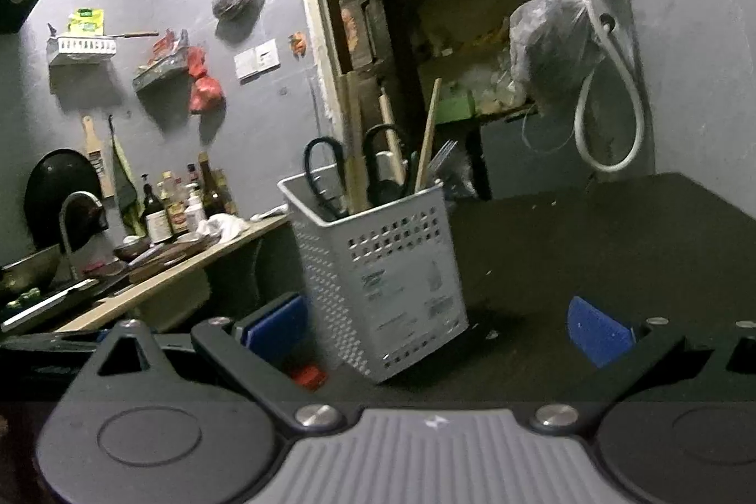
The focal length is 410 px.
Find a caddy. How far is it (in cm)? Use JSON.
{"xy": [377, 261], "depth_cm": 32.4}
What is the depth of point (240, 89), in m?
1.25
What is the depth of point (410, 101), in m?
2.09
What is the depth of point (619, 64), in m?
0.88
